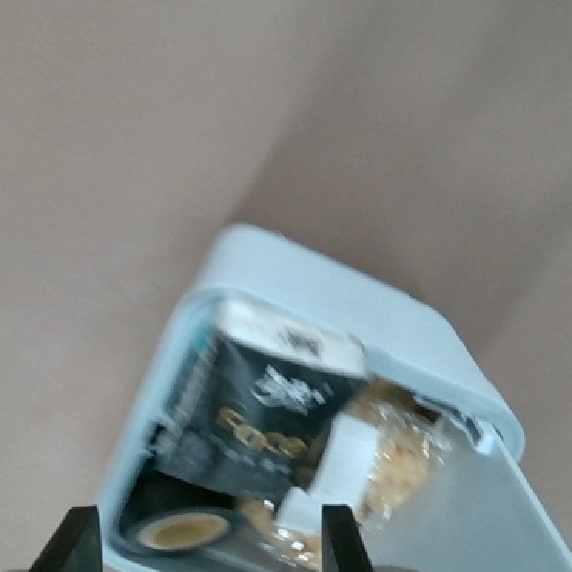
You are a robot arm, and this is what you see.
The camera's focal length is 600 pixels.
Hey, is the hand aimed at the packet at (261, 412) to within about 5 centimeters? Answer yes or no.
Yes
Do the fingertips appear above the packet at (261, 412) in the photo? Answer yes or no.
No
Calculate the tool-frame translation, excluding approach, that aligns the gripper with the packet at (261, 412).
Right 0.015 meters, up 0.021 meters
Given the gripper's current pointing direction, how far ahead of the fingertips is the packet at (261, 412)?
Approximately 0.045 meters
